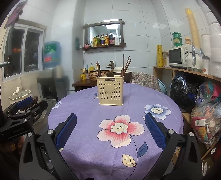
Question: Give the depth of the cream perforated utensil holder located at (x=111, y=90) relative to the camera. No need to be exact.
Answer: 43 centimeters

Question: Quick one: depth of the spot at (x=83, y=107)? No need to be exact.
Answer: 44 centimeters

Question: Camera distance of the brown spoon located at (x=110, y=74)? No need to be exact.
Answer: 42 centimeters

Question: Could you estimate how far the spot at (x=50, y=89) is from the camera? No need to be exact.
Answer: 97 centimeters

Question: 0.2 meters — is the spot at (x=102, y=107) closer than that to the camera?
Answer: No

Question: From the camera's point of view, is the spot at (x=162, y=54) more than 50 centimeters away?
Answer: Yes

